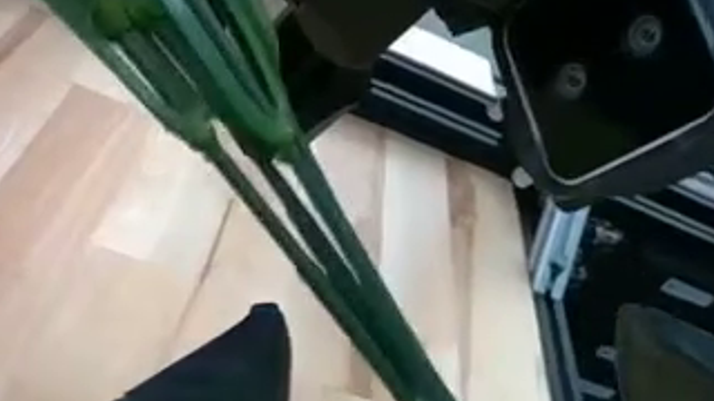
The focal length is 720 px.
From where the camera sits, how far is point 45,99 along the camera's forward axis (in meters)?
0.365

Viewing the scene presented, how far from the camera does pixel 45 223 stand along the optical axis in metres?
0.308

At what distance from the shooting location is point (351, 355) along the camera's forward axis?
32.4cm

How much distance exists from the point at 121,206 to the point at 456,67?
1.111 ft

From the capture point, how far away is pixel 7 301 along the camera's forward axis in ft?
0.897

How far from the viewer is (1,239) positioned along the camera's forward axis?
293 millimetres

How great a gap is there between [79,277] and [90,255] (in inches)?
0.55

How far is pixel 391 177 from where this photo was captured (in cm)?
44.8

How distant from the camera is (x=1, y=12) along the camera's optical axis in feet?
1.319

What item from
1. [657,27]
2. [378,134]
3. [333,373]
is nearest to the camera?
[657,27]

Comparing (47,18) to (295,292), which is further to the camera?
(47,18)

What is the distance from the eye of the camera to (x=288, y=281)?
0.343 m

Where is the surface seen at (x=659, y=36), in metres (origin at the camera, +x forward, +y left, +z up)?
(0.134, -0.057, 0.031)

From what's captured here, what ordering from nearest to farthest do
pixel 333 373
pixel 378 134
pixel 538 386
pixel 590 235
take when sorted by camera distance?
1. pixel 333 373
2. pixel 538 386
3. pixel 378 134
4. pixel 590 235

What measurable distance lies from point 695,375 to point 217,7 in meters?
0.071

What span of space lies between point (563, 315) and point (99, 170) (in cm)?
26.4

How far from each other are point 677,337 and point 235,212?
0.290m

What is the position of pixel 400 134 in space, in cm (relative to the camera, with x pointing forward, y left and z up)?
(49.2, -3.0, 4.5)

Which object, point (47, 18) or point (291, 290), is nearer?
point (291, 290)

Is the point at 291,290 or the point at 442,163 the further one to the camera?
the point at 442,163

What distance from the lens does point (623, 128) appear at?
142 mm

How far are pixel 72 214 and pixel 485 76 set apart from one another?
1.269ft

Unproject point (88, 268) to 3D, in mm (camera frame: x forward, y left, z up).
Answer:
(301, 110, -28)
